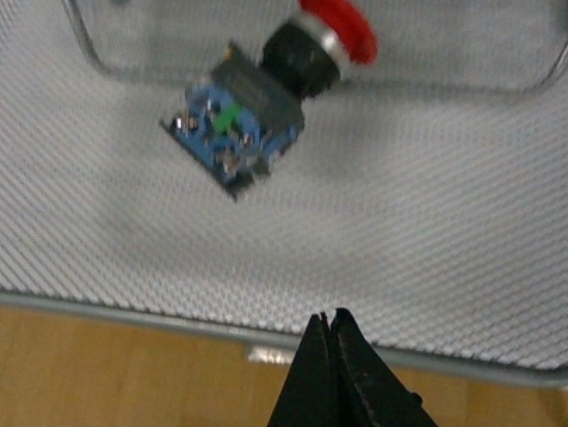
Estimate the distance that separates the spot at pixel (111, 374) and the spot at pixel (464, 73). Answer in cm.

approximately 81.7 centimeters

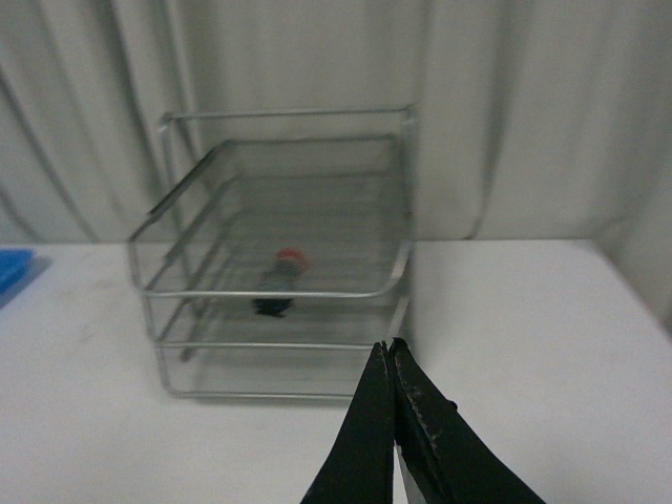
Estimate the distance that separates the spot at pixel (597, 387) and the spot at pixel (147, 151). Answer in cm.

approximately 66.1 centimeters

